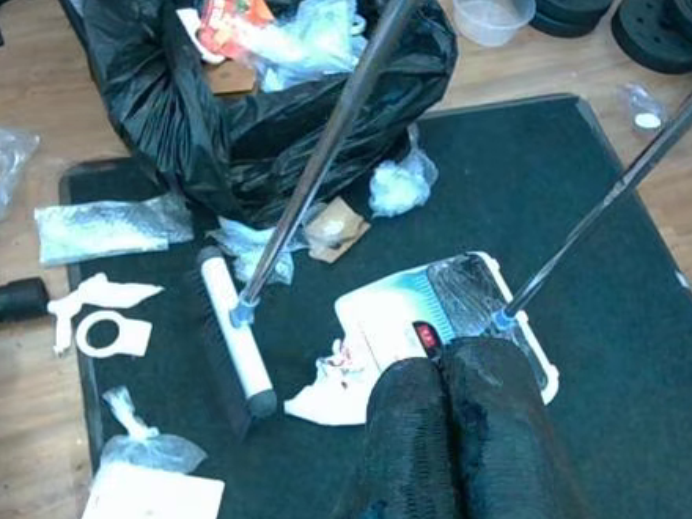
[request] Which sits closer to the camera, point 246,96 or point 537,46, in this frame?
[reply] point 246,96
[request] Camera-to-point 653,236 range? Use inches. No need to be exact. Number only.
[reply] 41
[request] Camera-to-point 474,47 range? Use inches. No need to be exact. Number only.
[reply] 46
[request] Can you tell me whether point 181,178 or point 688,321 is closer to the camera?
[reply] point 181,178
